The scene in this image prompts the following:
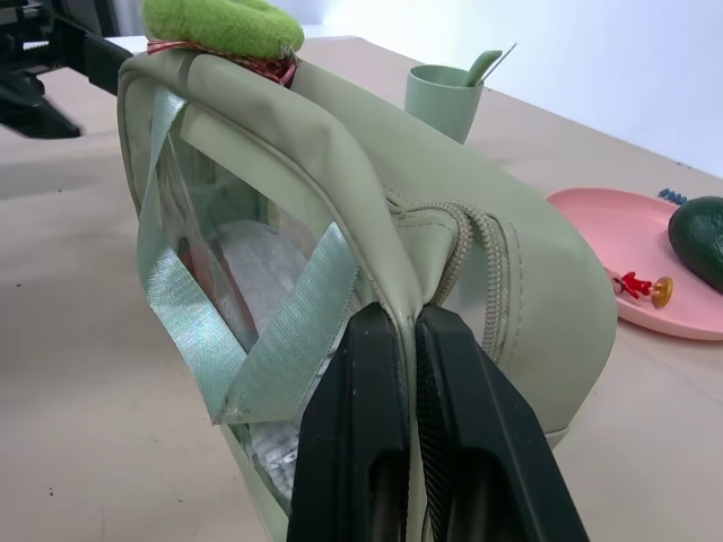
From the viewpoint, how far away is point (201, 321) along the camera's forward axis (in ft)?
0.611

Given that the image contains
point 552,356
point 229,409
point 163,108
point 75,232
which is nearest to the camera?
point 552,356

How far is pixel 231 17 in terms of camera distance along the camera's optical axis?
17.3cm

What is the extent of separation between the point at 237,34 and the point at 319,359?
132 millimetres

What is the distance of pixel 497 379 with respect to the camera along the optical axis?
7.2 centimetres

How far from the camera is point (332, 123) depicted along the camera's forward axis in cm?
12.9

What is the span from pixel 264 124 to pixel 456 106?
31.8cm

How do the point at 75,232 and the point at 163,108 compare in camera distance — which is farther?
the point at 75,232

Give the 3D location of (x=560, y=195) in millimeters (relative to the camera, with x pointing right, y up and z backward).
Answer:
(204, 75, -443)

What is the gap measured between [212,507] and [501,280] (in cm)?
17.2

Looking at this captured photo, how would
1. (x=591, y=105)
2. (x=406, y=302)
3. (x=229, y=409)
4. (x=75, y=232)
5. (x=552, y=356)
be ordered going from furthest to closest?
1. (x=591, y=105)
2. (x=75, y=232)
3. (x=229, y=409)
4. (x=552, y=356)
5. (x=406, y=302)

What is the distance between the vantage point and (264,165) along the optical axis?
14.8cm

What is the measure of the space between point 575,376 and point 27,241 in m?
0.374

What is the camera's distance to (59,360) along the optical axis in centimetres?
25.1

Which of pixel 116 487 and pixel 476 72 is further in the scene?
pixel 476 72

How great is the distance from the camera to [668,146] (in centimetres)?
57.9

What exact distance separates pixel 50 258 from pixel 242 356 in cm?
23.2

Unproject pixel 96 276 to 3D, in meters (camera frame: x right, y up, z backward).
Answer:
(-0.181, -0.004, -0.308)

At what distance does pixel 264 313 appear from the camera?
0.648 feet

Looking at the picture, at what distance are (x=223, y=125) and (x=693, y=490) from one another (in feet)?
0.921

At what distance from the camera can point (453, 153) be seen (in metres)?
0.149

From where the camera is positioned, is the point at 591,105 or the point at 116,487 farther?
the point at 591,105

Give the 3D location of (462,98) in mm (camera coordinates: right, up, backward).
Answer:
(99, 161, -416)
